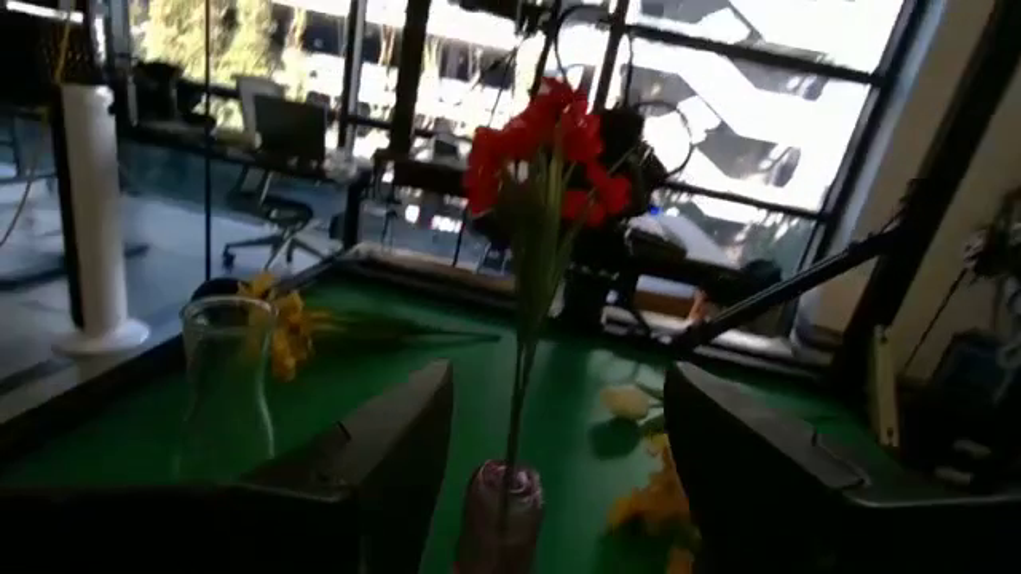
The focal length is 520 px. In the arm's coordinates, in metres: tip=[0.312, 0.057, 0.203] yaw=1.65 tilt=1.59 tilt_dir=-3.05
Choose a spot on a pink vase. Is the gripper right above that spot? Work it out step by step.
Pink vase: pixel (492, 509)
Spot straight below the gripper: below the image
Gap right in the image: about 0.003 m
Gap up in the image: about 0.116 m
Image right, in the arm's axes = (cos(yaw), sin(yaw)) = (cos(1.65), sin(1.65)) = (-0.079, 0.997)
Image up, in the arm's axes = (-sin(yaw), cos(yaw)) = (-0.997, -0.079)
Move = gap right * image right + gap up * image up = 0.003 * (-0.079, 0.997) + 0.116 * (-0.997, -0.079) = (-0.116, -0.006) m
Target = tip + move = (0.312, 0.057) + (-0.116, -0.006) = (0.196, 0.051) m
Length of the move = sqrt((-0.116)^2 + (-0.006)^2) = 0.116 m
Lined up (within 0.02 m)? 0.116 >= 0.02, so no
